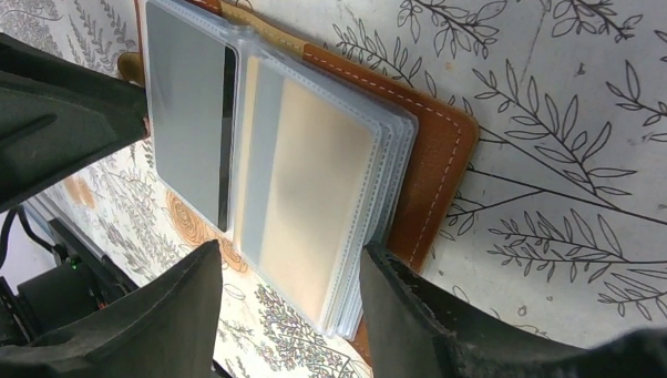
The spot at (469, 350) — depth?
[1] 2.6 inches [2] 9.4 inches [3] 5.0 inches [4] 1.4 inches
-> [1]
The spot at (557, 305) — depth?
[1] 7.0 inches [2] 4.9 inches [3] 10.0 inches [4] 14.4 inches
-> [2]
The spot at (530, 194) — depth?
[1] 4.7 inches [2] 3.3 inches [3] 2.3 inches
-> [1]
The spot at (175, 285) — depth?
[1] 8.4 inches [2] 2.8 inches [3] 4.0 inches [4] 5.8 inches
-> [3]
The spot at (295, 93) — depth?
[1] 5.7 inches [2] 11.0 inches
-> [1]
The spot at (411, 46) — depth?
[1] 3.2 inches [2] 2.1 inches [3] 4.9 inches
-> [3]
